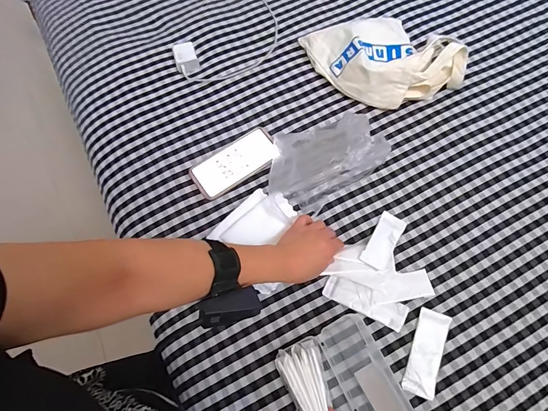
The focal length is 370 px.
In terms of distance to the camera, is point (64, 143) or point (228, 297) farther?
point (64, 143)

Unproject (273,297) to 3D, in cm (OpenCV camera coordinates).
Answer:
(0.0, 14.6, 58.4)

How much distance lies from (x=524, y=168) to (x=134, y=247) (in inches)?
26.95

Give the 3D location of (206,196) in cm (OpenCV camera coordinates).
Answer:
(-12.4, -1.7, 67.6)

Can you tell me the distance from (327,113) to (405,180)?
0.206 metres

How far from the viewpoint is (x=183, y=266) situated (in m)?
0.409

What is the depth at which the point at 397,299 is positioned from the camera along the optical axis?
0.566 metres

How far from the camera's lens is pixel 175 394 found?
0.567 m

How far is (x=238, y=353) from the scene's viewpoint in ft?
1.815

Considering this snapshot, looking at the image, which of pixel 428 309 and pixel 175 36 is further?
pixel 175 36

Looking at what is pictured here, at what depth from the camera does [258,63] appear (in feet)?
2.615

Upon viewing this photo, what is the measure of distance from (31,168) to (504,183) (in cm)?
204.7

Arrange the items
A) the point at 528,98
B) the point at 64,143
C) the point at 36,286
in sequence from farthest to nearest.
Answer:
the point at 64,143
the point at 528,98
the point at 36,286

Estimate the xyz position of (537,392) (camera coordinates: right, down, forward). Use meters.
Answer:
(0.372, 0.265, 0.510)

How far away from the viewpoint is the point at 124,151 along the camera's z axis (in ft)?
2.380

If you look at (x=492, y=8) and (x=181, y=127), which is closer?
(x=181, y=127)

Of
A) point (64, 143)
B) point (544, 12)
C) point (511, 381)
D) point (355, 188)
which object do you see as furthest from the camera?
point (64, 143)

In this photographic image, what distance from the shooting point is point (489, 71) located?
0.772 metres

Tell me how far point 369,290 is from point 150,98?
22.82 inches

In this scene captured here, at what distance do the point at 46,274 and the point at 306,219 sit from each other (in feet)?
1.193

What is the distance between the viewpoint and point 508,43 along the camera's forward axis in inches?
31.46

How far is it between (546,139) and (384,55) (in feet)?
1.159

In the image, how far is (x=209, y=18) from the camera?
90.6 cm
